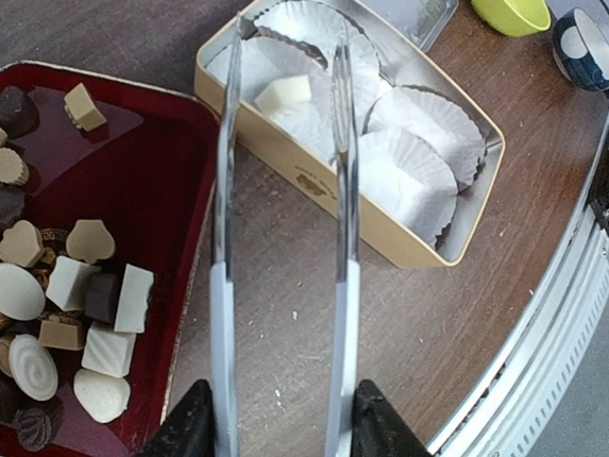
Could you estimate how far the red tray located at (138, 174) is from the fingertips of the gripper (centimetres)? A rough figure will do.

The red tray lies roughly 16 cm from the fingertips.

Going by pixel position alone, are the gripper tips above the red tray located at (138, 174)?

No.

